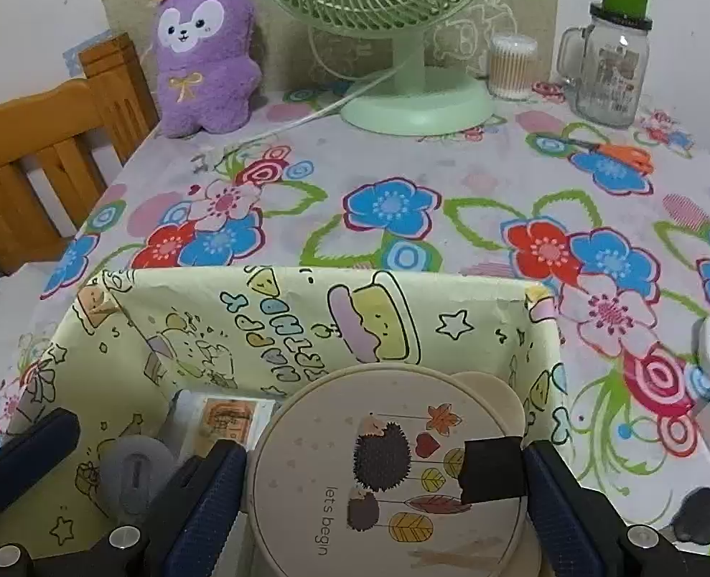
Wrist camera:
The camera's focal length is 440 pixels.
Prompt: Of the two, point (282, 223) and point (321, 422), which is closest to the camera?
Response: Point (321, 422)

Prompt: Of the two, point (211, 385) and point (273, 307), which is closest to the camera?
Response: Point (273, 307)

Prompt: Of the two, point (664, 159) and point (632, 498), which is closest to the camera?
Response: Point (632, 498)

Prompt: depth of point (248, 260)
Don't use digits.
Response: Three hundred nineteen millimetres

